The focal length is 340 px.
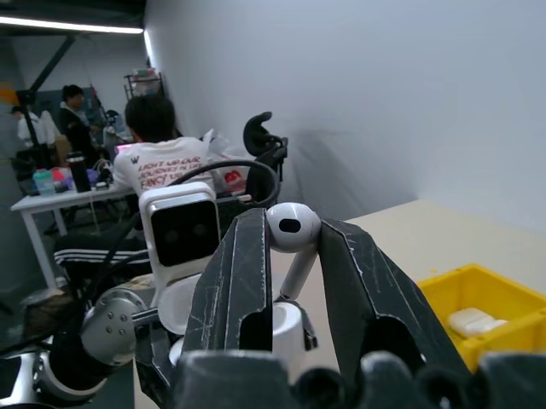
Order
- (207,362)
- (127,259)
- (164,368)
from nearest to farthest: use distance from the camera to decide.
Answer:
1. (207,362)
2. (164,368)
3. (127,259)

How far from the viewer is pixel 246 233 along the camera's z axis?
0.263ft

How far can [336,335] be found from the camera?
3.03 inches

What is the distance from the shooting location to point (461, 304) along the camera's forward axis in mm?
435

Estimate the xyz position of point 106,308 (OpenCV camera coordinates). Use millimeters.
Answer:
(-127, 83, 262)

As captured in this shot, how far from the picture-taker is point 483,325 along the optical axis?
15.83 inches

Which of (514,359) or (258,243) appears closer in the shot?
(514,359)

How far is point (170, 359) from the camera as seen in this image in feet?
0.612

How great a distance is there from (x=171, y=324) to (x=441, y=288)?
1.148 feet

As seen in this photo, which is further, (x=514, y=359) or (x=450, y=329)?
(x=450, y=329)

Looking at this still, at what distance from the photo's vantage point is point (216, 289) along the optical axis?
6.4 centimetres

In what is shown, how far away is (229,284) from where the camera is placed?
0.065 meters

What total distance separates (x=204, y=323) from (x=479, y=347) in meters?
0.345

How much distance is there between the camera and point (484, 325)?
40.2 cm

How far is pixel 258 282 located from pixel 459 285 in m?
0.449

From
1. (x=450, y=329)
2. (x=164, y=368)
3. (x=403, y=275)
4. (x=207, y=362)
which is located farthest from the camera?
(x=450, y=329)

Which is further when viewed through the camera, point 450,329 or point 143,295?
point 450,329

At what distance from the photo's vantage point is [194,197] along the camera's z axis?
20.2cm

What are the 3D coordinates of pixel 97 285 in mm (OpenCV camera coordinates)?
(-133, 65, 263)

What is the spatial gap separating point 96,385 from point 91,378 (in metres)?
0.013

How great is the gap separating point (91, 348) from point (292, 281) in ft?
0.761

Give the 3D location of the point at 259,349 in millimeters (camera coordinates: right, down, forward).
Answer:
(-2, 26, 60)

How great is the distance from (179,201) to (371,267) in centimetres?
14.8
